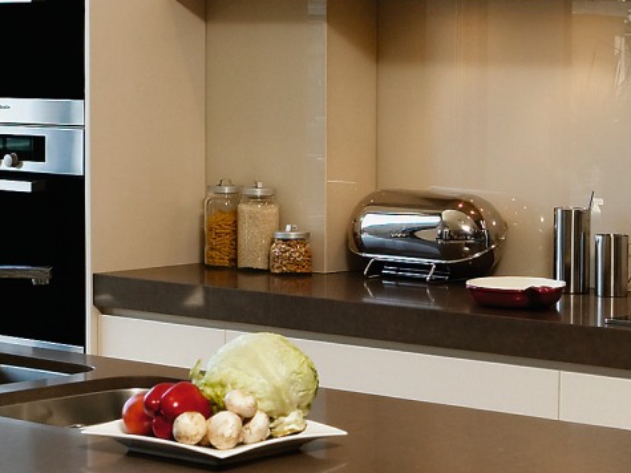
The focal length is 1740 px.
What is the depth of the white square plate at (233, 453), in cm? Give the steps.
Opposite edges: (83, 433), (347, 433)
True size ≈ 32.3 cm
Apparent size = 347 − 83 = 264 px
Depth = focal length × true size ÷ apparent size = 1740 × 32.3 ÷ 264 = 212.9 cm
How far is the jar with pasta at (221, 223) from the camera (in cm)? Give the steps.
Opposite edges: (222, 179), (218, 268)
True size ≈ 23.1 cm
Apparent size = √((222 − 218)² + (268 − 179)²) = 89 px
Depth = focal length × true size ÷ apparent size = 1740 × 23.1 ÷ 89 = 451.6 cm
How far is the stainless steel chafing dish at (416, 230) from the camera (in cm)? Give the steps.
Opposite edges: (348, 228), (504, 242)
True size ≈ 38.4 cm
Apparent size = √((504 − 348)² + (242 − 228)²) = 157 px
Depth = focal length × true size ÷ apparent size = 1740 × 38.4 ÷ 157 = 425.6 cm
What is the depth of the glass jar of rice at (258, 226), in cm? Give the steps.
Opposite edges: (258, 182), (258, 270)
True size ≈ 22.6 cm
Apparent size = 270 − 182 = 88 px
Depth = focal length × true size ÷ apparent size = 1740 × 22.6 ÷ 88 = 446.9 cm
